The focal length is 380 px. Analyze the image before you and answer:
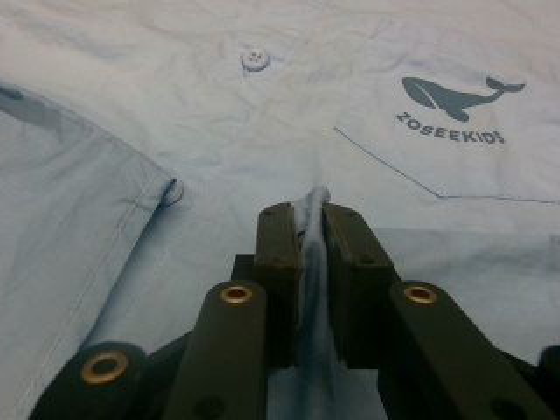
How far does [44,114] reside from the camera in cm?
14.1

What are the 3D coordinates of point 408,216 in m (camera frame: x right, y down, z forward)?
(0.042, 0.002, 0.125)

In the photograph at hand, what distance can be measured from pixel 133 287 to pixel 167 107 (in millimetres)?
75

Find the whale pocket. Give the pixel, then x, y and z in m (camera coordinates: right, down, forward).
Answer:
(457, 112), at (0.072, -0.039, 0.155)

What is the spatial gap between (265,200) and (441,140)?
0.242ft

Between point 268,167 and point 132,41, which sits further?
point 132,41

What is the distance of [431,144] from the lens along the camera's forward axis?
0.14 meters

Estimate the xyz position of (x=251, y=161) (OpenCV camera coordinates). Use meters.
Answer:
(-0.010, -0.017, 0.136)

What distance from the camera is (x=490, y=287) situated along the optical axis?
9.3 cm

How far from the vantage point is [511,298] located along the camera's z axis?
3.62 inches

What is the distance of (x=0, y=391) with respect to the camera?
0.09 meters

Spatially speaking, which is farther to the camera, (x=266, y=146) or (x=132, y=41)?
(x=132, y=41)

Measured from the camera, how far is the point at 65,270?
0.362ft

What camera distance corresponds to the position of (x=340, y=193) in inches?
5.11

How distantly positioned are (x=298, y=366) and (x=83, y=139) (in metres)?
0.11

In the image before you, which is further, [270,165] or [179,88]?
[179,88]

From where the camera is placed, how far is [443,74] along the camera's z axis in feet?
0.55

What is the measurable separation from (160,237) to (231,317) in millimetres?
63
